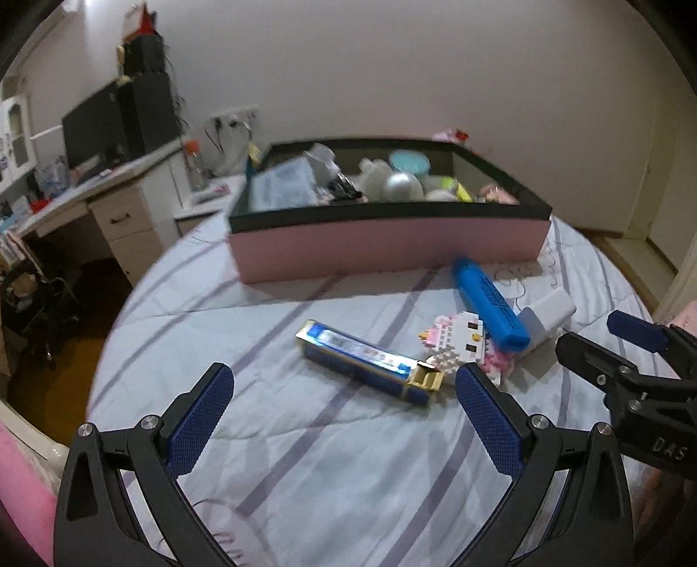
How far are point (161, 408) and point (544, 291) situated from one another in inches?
11.49

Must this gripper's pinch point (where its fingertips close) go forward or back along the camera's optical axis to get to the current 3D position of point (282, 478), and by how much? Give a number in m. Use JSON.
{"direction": "back", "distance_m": 0.032}

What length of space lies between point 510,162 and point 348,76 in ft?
3.436

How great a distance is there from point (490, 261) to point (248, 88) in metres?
1.267

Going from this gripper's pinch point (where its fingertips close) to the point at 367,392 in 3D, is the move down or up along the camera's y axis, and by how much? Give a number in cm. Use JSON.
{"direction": "down", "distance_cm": 2.0}

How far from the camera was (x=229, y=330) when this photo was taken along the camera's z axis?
0.166 m

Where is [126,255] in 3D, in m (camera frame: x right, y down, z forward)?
(-0.895, -0.131, 0.850)

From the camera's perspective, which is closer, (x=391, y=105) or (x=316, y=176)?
(x=316, y=176)

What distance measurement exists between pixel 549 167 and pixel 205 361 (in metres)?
2.018

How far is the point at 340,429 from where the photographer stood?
0.388 ft

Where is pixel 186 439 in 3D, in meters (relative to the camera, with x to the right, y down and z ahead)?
(-0.049, 0.048, 0.064)

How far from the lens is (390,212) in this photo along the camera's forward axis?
6.86 inches

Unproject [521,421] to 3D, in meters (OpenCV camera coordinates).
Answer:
(0.055, 0.041, 0.061)

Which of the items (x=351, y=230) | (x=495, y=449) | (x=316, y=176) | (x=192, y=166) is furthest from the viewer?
(x=192, y=166)

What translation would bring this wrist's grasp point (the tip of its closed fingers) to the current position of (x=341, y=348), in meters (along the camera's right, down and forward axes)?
(0.000, -0.004, 0.004)

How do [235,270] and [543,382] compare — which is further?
[235,270]

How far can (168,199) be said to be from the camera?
88.8 centimetres

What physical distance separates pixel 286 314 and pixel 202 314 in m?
0.064

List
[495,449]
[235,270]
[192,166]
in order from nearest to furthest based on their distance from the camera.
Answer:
[495,449] < [235,270] < [192,166]

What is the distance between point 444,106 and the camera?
1050 millimetres

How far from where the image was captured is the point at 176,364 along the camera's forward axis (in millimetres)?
143

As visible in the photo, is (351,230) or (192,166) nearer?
(351,230)

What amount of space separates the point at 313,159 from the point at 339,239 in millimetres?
133

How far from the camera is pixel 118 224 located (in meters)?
0.747

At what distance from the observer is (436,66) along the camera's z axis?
0.902 m

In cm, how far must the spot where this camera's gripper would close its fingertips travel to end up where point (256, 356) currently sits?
5.4

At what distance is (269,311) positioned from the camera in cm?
17.9
